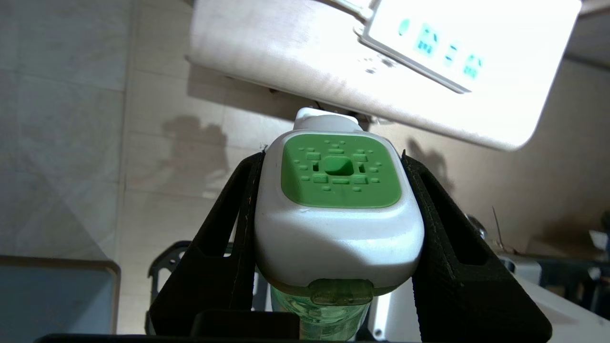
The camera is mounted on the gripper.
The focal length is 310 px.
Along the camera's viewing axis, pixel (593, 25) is 0.883 m out.
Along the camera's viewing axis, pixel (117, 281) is 1.115 m out.
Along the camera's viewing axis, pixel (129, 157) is 1.066 m out.
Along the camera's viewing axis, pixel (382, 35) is 0.336 m out.
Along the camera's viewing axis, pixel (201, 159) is 1.103 m out.
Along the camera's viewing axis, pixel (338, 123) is 0.112 m out.
